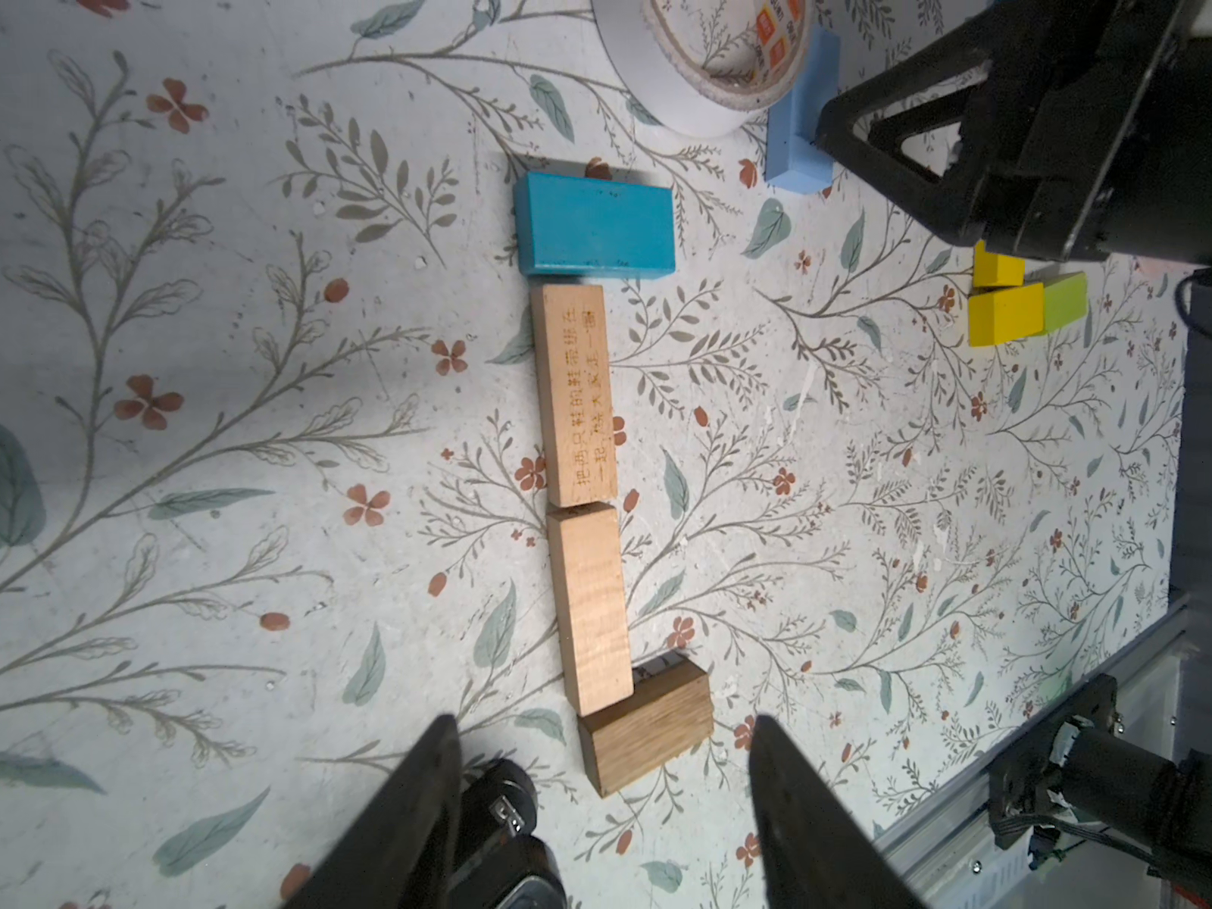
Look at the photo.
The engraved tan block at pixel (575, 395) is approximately 2.7 centimetres in width.
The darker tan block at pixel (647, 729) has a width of 3.3 centimetres.
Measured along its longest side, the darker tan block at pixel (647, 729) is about 6.1 centimetres.
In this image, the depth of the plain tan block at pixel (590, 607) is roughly 19.5 centimetres.
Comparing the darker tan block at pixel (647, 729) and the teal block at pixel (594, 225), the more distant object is the darker tan block.
